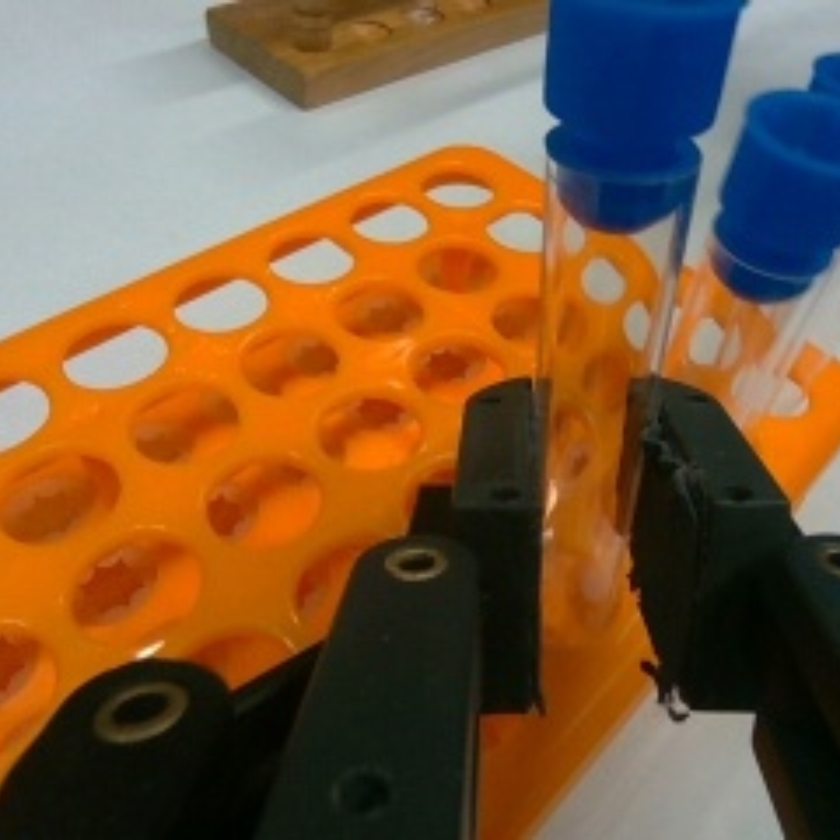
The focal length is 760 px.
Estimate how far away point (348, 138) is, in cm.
28.8
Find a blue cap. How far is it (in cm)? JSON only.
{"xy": [817, 162], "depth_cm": 7.5}
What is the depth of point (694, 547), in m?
0.076
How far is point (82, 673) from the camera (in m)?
0.103
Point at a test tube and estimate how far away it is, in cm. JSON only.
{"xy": [635, 50], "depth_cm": 5.8}
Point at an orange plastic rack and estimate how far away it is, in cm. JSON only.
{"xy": [110, 498], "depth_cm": 12.4}
